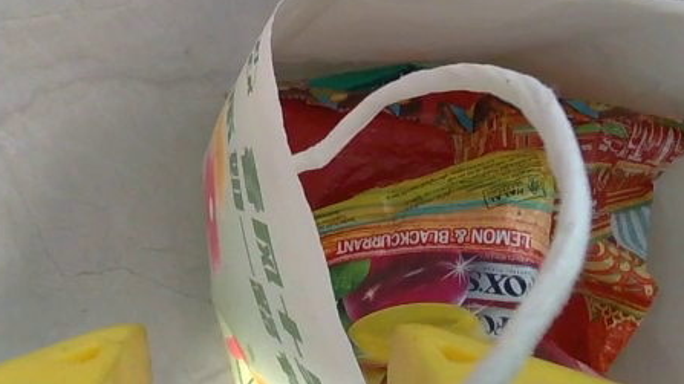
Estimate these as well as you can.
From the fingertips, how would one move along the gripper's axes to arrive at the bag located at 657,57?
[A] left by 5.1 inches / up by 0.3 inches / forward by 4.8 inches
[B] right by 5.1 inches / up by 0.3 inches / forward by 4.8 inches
B
